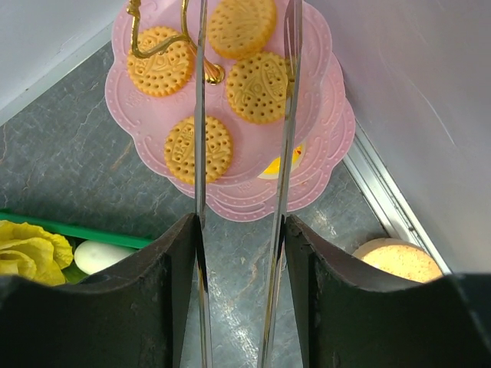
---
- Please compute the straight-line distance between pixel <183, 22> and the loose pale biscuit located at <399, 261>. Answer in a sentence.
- The direct distance between pixel <183, 22> and the loose pale biscuit located at <399, 261> works out to 33.3 cm.
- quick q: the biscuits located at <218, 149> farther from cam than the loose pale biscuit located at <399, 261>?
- no
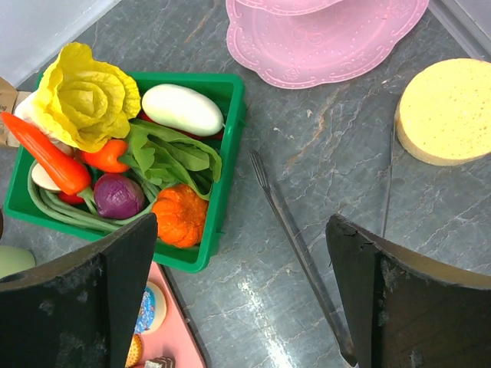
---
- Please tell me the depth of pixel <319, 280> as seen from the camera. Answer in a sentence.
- The distance between the lens and pixel <319, 280> is 36.2 cm.
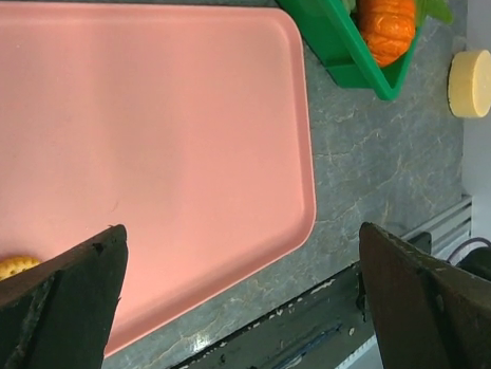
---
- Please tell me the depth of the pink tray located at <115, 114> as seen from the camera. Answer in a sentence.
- The distance between the lens and the pink tray located at <115, 114> is 27.2 cm.
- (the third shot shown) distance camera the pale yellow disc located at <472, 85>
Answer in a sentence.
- Along the camera's viewing axis, the pale yellow disc located at <472, 85> is 63.2 cm out.
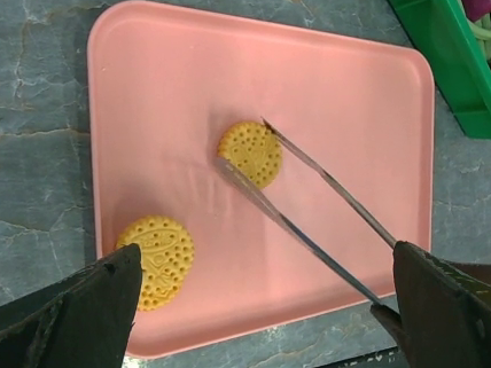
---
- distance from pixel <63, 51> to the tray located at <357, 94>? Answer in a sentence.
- The Euclidean distance from pixel <63, 51> to the tray located at <357, 94> measures 22.8 cm.
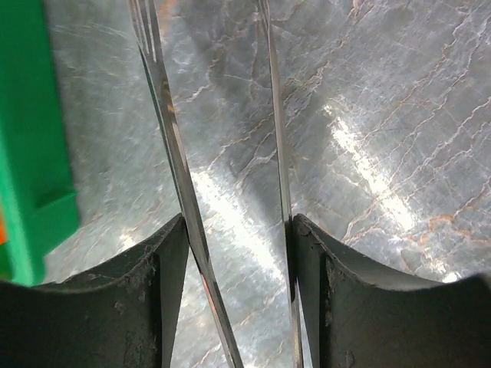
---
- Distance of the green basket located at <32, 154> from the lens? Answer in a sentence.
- In this image, the depth of the green basket located at <32, 154> is roughly 17.0 cm.
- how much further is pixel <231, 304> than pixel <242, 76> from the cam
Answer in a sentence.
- Relative to the camera, pixel <231, 304> is deeper than pixel <242, 76> by 4.7 cm.
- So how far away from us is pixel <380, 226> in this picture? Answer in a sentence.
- Pixel <380, 226> lies at roughly 19.1 cm from the camera.
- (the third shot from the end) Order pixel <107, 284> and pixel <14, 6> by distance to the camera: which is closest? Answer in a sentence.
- Of pixel <107, 284> and pixel <14, 6>, the one in front from the camera's view is pixel <107, 284>.
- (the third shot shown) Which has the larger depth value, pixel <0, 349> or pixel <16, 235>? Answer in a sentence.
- Of pixel <0, 349> and pixel <16, 235>, the camera is farther from pixel <16, 235>.
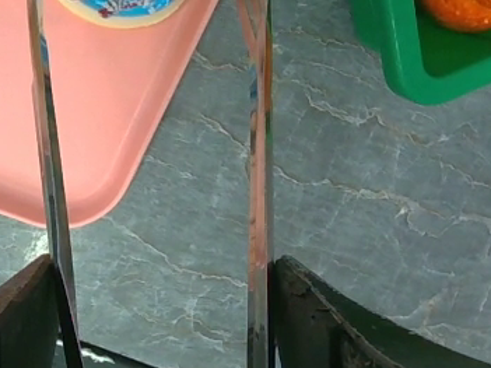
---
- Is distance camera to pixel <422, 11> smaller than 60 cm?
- yes
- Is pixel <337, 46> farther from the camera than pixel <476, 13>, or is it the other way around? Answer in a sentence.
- Between pixel <337, 46> and pixel <476, 13>, the more distant from the lens is pixel <337, 46>.
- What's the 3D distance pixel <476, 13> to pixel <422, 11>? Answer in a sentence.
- Taking depth into account, pixel <476, 13> and pixel <422, 11> are 3.0 cm apart.
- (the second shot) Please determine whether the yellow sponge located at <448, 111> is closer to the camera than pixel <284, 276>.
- yes
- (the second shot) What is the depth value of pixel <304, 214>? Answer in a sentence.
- Pixel <304, 214> appears at a camera distance of 37.9 cm.
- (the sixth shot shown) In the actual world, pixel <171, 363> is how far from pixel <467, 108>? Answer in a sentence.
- The distance from pixel <171, 363> to pixel <467, 108> is 21.9 cm.
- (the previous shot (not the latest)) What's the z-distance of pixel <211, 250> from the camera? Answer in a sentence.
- Along the camera's viewing axis, pixel <211, 250> is 21.5 cm out.
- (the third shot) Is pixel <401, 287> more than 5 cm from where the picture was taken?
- yes
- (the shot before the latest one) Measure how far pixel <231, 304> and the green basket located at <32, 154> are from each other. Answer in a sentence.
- The distance separating pixel <231, 304> and the green basket located at <32, 154> is roughly 16.5 cm.
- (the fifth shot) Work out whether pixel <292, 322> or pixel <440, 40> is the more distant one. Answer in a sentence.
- As for pixel <292, 322> and pixel <440, 40>, the farther away is pixel <292, 322>.
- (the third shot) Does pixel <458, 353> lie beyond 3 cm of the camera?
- yes
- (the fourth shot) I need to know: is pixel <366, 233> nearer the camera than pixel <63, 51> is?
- no
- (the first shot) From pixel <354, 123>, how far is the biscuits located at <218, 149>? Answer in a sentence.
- distance from pixel <354, 123> to the biscuits located at <218, 149> is roughly 23.4 cm
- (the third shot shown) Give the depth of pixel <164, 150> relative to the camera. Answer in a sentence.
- The distance from the camera to pixel <164, 150> is 30.1 cm.
